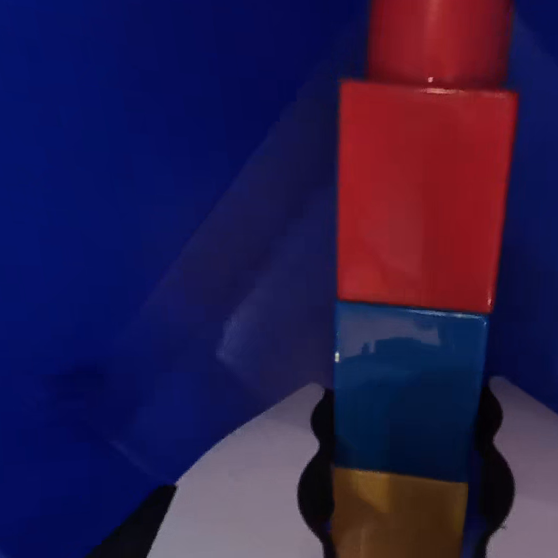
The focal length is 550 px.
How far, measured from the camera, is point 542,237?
0.416 feet

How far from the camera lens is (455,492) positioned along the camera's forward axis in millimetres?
109

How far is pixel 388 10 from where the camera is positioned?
107 millimetres

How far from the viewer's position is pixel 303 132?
0.15m

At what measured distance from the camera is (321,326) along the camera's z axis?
0.15 m

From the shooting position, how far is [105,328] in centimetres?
16.6

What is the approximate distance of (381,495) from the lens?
11.4 cm

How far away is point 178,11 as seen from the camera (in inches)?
4.26

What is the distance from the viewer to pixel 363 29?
14.1 centimetres
